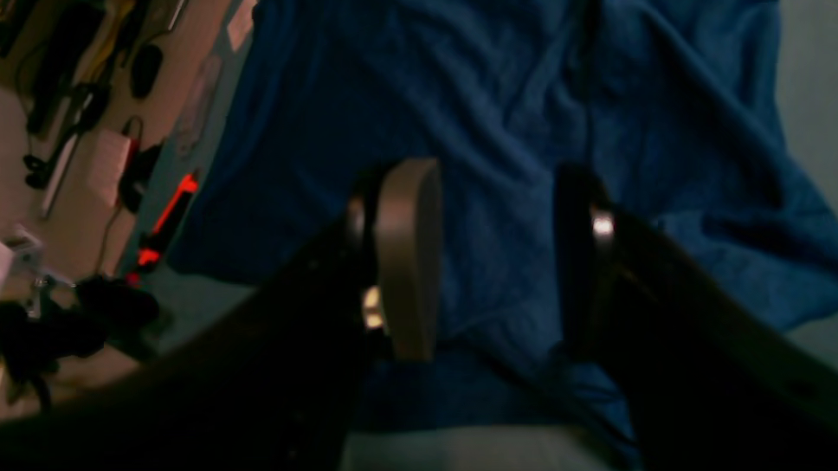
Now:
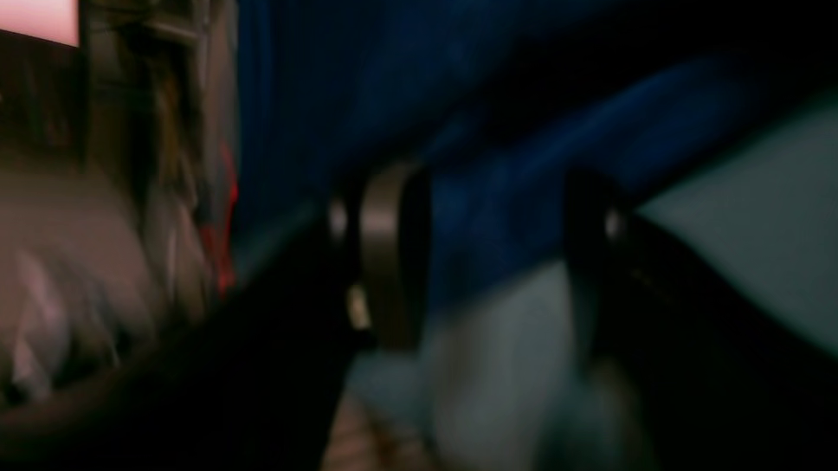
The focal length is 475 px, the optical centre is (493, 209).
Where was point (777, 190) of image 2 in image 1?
[525, 451]
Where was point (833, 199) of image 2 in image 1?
[541, 466]
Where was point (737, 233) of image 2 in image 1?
[505, 461]
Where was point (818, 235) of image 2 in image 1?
out of view
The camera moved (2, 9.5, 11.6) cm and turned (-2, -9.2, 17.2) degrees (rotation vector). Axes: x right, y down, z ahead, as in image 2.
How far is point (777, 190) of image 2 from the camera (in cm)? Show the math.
Same point in image 1: (525, 451)
Lens distortion: small
Without the rotation = (525, 451) rotated by (2, 9.2, -17.2) degrees = (671, 407)
Parallax in y = 407 - 190 = 217 px
Pixels from centre = 407 - 209 = 198 px
Depth = (focal length * move down - pixels from centre * move ahead) / parallax = (475 * 9.5 - 198 * 11.6) / 217 = (4512.5 - 2296.8) / 217 = 2215.7 / 217 = 10.2 cm
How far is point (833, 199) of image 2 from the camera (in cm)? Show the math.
Same point in image 1: (541, 466)
Lens distortion: small
Without the rotation = (541, 466) rotated by (2, 9.2, -17.2) degrees = (692, 418)
Parallax in y = 418 - 199 = 219 px
Pixels from centre = 418 - 209 = 209 px
Depth = (focal length * move down - pixels from centre * move ahead) / parallax = (475 * 9.5 - 209 * 11.6) / 219 = (4512.5 - 2424.4) / 219 = 2088.1 / 219 = 9.5 cm
